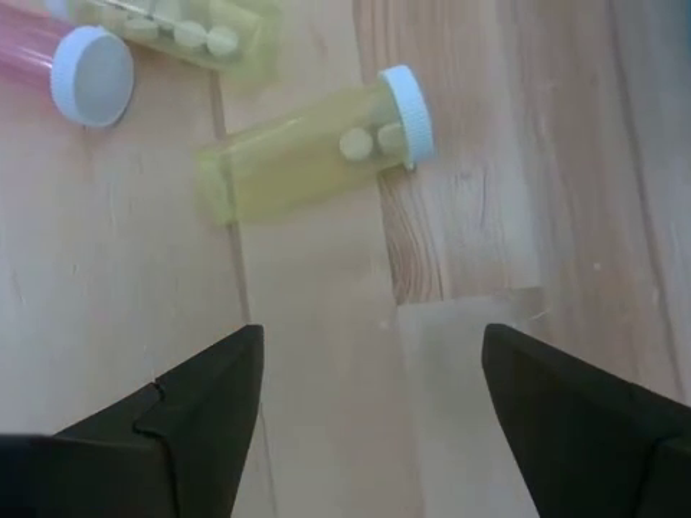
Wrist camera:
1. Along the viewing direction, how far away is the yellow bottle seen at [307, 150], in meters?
0.143 m
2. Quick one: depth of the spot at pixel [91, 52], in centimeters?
12.1 cm
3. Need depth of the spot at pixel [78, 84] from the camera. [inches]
4.8 in
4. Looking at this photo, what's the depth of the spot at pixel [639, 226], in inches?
5.6 in
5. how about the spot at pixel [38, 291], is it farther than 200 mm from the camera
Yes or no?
no
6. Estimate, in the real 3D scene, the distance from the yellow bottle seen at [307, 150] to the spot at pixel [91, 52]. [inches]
2.5 in
